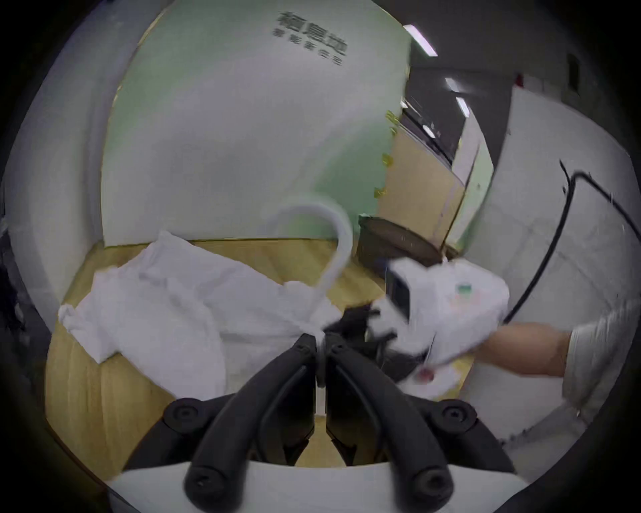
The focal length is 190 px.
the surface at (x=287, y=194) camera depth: 67.8 cm.
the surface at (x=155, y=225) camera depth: 42.6 cm.
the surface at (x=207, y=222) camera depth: 53.9 cm.
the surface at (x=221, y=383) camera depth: 21.0 cm.
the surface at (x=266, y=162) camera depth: 57.4 cm.
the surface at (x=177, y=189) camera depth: 43.2 cm.
